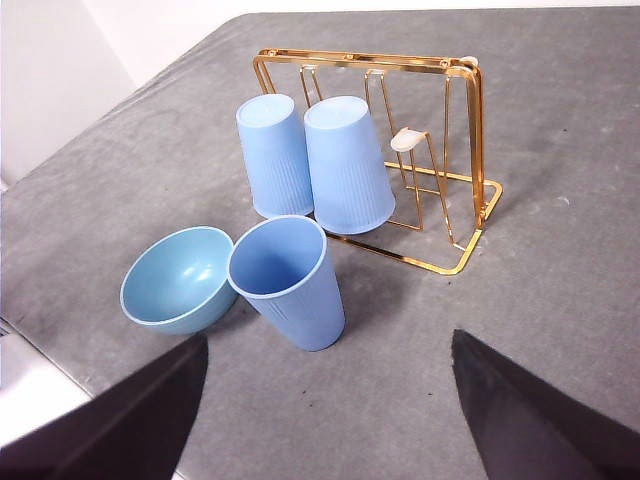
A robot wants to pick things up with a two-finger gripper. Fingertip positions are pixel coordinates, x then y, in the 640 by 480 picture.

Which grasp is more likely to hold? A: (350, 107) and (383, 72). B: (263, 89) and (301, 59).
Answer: A

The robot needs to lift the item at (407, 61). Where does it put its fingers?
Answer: [[344, 99], [364, 77]]

